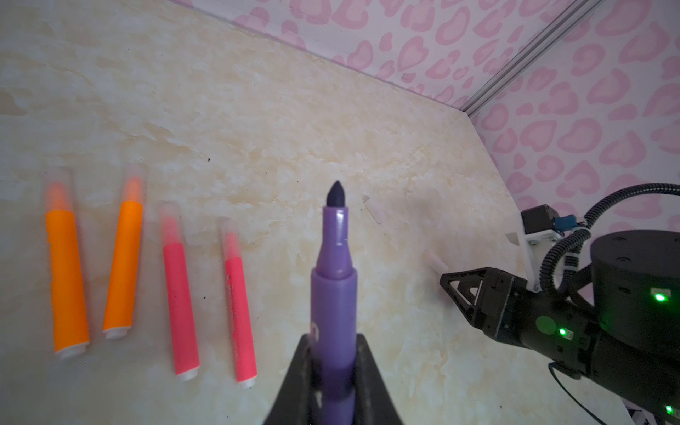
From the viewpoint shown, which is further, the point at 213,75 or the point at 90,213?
the point at 213,75

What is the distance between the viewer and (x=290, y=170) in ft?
1.016

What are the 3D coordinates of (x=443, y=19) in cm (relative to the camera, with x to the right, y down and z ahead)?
(23.3, -37.3, 49.1)

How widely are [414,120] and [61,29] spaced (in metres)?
0.547

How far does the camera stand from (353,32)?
47.4 centimetres

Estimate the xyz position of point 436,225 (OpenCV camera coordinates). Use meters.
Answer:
(0.180, 0.021, 0.405)

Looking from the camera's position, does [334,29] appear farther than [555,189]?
No

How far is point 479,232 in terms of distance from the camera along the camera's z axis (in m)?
0.457

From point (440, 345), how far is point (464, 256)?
161 mm

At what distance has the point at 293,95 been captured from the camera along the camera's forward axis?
376mm

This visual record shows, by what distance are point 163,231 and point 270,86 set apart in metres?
0.250

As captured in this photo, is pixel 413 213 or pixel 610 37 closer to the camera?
pixel 413 213

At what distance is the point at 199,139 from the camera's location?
269 millimetres

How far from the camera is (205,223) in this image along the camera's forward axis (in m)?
0.233

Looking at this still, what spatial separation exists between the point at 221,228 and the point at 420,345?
0.261 m

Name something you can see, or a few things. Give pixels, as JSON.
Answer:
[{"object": "loose clear cap", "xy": [435, 261]}]

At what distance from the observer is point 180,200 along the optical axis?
231 mm

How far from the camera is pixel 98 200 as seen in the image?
0.200 m
